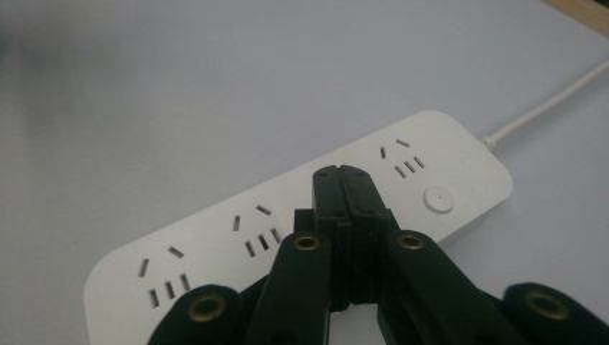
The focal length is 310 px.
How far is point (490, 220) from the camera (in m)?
0.18
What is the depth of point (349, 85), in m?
0.24
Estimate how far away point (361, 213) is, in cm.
7.4
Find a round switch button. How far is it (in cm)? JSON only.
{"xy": [435, 197], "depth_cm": 15.2}
